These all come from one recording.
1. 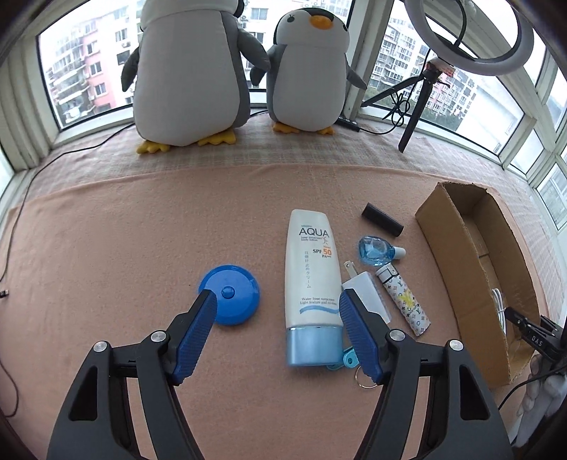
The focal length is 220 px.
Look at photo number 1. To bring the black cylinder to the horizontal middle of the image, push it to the left.
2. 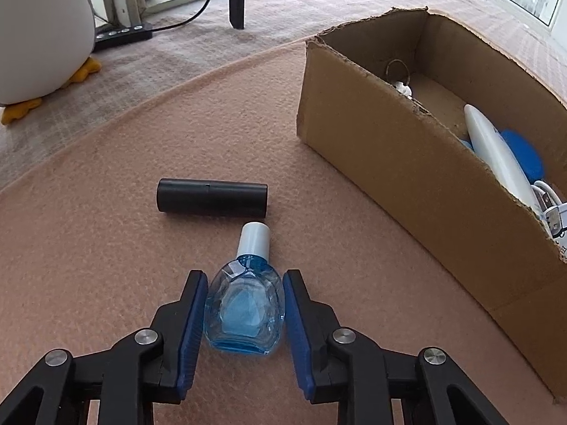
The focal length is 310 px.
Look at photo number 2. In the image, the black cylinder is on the left.
